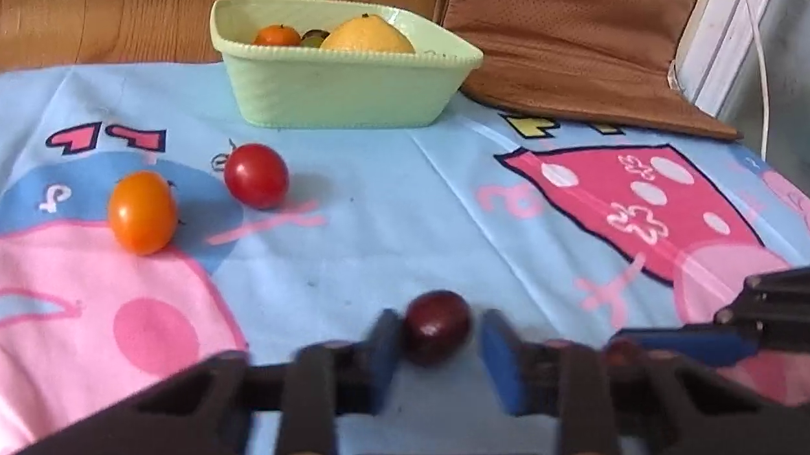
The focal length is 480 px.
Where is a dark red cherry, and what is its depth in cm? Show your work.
Position in the image: (437, 325)
Edge pixels: (438, 290), (438, 364)
Size in the image = 364 − 290 = 74 px
Real size ≈ 2.4 cm
Distance = focal length × real size / size in the image = 480 × 2.4 / 74 = 15.6 cm
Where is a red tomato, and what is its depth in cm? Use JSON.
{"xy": [256, 175], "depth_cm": 19.4}
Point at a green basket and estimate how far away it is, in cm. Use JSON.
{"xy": [338, 89], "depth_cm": 26.4}
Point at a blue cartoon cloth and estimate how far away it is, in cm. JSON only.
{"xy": [371, 232], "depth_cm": 21.2}
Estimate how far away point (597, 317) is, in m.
0.201
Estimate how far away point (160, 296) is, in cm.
15.1
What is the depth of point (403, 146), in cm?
28.3
